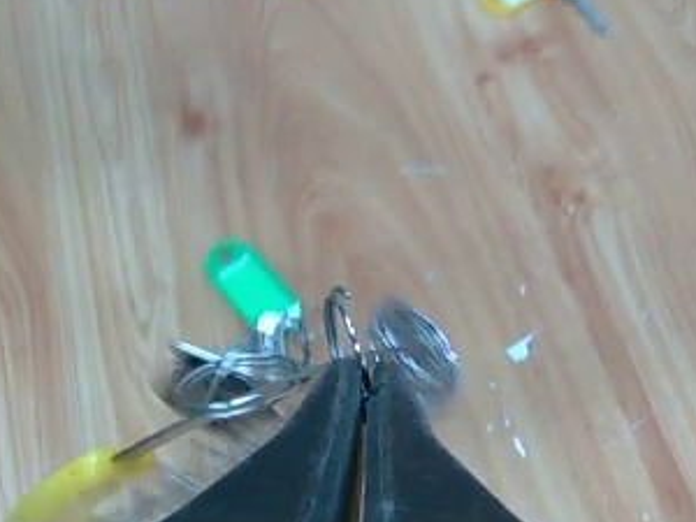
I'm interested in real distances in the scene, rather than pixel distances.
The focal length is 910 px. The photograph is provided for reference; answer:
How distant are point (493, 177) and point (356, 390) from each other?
0.973 ft

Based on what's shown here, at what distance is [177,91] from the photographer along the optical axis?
415 millimetres

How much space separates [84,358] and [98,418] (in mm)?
25

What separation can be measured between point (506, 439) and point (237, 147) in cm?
17.2

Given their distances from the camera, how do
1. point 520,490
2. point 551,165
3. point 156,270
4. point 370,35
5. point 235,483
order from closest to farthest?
point 235,483 < point 520,490 < point 156,270 < point 551,165 < point 370,35

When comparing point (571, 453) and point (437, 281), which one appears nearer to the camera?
point (571, 453)

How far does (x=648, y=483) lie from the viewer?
0.345 m

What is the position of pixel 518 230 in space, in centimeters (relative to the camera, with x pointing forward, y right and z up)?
(39.8, 7.6, 1.3)

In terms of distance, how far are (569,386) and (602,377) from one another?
15 mm

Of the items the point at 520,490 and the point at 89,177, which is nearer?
the point at 520,490

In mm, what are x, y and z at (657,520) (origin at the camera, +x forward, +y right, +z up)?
(338, 119, -100)

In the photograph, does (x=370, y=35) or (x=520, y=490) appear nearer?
(x=520, y=490)

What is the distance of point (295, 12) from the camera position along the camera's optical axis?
1.471ft

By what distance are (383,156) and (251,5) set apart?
107mm

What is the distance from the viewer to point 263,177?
397 mm

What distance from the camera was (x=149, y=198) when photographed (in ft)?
1.264

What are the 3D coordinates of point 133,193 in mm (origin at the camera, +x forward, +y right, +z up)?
(385, -89, 28)

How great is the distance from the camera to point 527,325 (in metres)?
0.374

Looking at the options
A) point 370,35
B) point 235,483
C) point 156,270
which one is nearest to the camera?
point 235,483

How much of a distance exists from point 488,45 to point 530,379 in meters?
0.181

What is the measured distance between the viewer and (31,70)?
16.20 inches

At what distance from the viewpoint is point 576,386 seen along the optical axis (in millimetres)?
363

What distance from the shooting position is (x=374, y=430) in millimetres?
111
